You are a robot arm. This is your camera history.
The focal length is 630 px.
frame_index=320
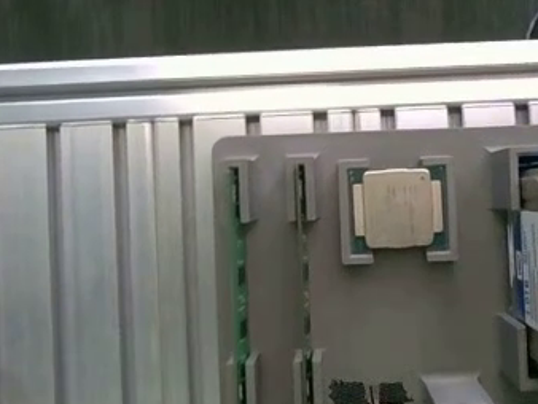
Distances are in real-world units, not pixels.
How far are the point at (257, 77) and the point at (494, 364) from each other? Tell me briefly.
21.8 cm
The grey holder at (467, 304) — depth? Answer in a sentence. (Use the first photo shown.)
It's 35.3 cm away.
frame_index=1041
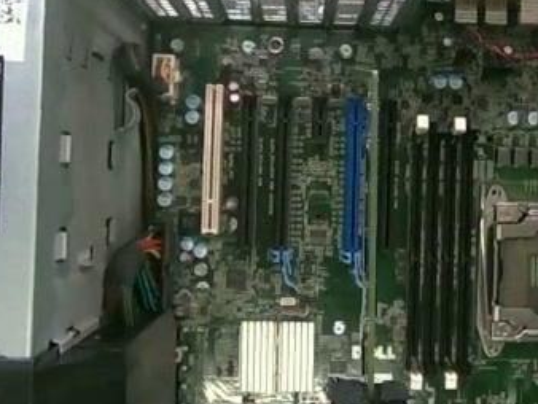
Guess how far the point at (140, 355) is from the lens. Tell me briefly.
28.8 cm from the camera.
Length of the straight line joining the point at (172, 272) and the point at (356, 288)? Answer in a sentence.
I'd say 10.8 cm.
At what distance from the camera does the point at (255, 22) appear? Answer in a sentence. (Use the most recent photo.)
The camera is 37.0 cm from the point at (255, 22).
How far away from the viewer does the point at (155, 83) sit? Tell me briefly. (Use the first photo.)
38.2 cm.
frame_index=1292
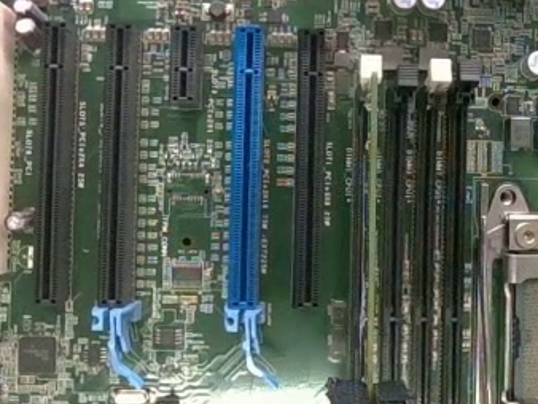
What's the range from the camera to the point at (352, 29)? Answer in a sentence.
It's roughly 20.7 cm from the lens.
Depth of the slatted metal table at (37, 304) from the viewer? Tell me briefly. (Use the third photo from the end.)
Looks like 38.7 cm.
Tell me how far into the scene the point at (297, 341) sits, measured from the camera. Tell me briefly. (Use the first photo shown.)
Depth: 36.3 cm.
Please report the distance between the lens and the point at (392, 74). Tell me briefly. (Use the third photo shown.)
Around 20.3 cm.
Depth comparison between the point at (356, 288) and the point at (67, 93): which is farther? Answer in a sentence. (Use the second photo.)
The point at (356, 288), it's more distant.
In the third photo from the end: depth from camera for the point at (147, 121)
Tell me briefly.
Around 38.2 cm.
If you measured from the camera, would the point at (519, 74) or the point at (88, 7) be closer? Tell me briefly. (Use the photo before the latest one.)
The point at (88, 7), by the look of it.
